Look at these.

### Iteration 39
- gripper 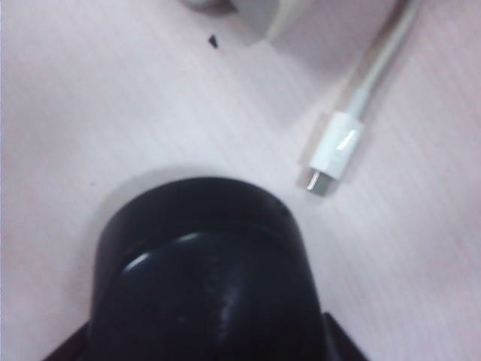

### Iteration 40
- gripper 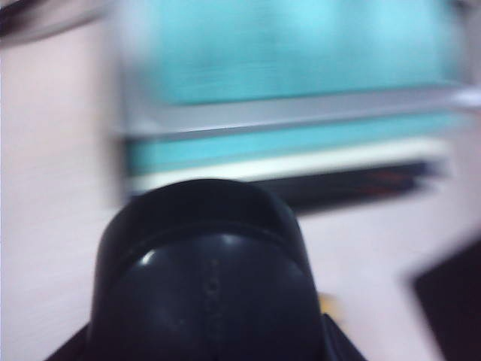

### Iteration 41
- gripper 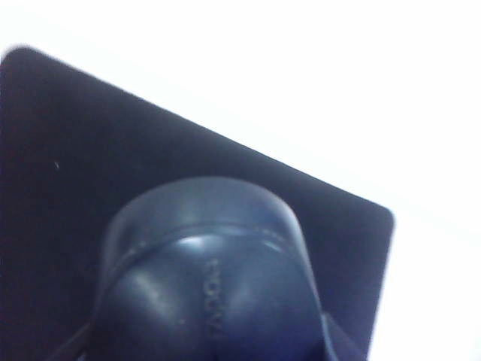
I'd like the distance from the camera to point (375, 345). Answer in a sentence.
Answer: I'd estimate 0.17 meters.
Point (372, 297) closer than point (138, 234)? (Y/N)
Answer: N
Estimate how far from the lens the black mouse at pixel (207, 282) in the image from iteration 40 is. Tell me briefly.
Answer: Estimated at 0.07 meters.
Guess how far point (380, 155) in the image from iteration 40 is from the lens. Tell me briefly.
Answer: About 0.29 meters from the camera.
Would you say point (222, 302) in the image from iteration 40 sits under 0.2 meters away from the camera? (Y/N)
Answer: Y
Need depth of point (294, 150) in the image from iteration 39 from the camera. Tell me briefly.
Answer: About 0.11 meters from the camera.
